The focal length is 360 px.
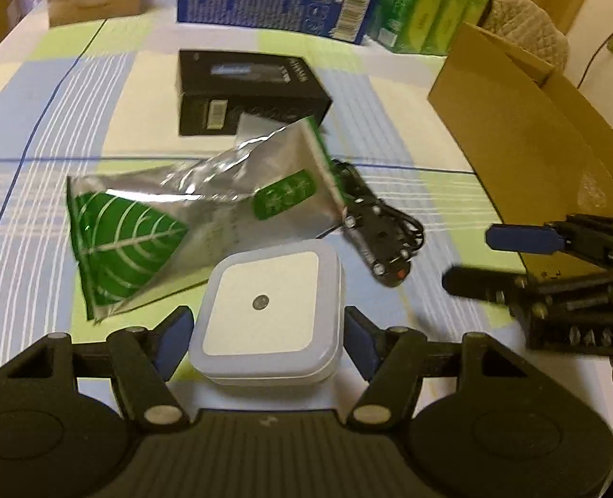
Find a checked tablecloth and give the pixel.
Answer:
(15, 211)

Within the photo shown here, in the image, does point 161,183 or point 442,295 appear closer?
point 161,183

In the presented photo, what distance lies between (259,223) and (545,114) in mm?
282

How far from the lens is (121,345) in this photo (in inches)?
3.32

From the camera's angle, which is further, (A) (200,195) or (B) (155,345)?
(A) (200,195)

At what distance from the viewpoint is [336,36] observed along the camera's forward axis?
46.4cm

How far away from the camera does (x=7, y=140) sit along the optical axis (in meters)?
0.218

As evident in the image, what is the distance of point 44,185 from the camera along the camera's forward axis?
211mm

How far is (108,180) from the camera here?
0.576 feet

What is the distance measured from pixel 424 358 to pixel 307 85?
0.268m

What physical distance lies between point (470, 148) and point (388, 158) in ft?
0.399

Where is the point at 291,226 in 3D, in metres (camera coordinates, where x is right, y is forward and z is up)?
(-0.010, 0.228, 0.015)

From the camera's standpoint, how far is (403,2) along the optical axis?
443 mm

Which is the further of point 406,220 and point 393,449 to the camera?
point 406,220

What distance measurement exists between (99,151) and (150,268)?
0.133m

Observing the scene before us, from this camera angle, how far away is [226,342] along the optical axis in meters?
0.133

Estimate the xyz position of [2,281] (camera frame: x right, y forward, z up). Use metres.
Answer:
(-0.190, 0.164, -0.025)

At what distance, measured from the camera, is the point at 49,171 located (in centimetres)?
21.9
